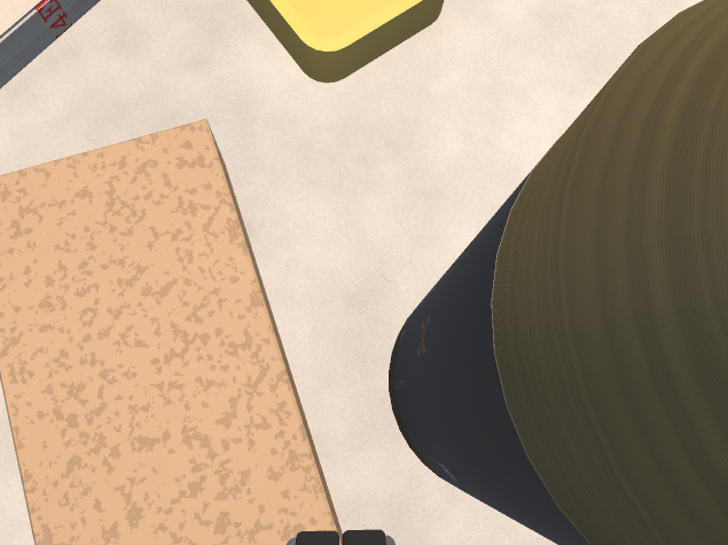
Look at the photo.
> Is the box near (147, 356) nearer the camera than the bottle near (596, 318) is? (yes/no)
No
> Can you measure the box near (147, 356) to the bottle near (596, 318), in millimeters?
Approximately 126 millimeters
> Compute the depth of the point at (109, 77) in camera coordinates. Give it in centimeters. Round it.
Approximately 20 centimeters
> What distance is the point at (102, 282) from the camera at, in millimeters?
Approximately 150 millimeters
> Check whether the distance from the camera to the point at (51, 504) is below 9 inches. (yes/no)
Yes
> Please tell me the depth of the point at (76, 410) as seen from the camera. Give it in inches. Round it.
Approximately 6 inches
